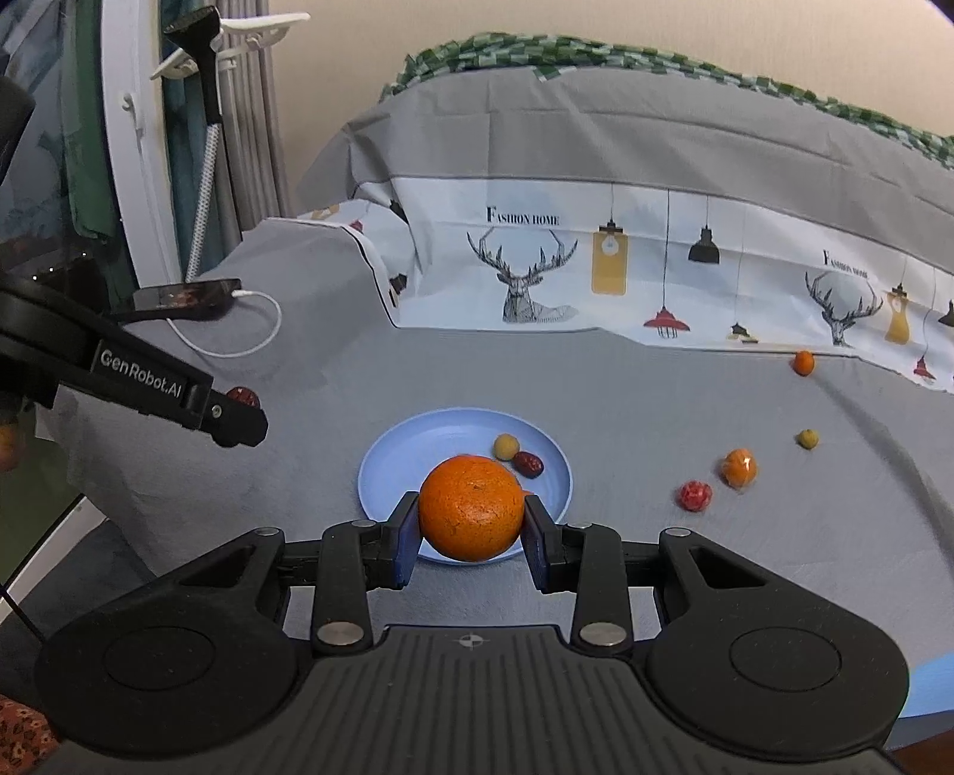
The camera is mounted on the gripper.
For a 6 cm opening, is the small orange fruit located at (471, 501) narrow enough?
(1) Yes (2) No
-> 1
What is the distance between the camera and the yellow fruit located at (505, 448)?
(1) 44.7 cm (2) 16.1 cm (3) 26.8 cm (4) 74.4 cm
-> 1
